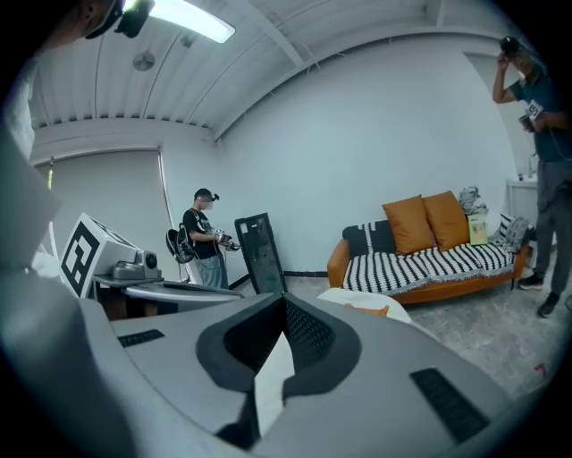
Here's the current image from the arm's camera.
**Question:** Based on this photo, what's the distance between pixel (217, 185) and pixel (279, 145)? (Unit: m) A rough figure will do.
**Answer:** 1.3 m.

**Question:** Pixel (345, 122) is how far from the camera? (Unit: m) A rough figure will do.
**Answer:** 1.2 m.

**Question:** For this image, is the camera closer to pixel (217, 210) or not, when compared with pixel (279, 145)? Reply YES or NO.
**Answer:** NO.

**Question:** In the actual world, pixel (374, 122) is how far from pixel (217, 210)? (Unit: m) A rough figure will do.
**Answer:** 2.5 m.

